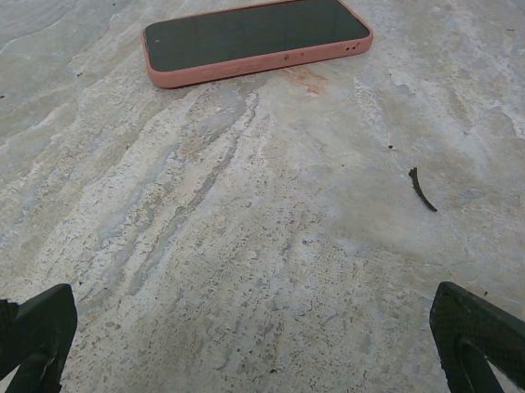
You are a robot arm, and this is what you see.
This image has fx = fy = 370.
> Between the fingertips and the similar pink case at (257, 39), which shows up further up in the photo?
the similar pink case at (257, 39)
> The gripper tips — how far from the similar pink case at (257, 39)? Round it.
0.18 m
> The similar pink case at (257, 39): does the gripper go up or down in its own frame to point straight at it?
up
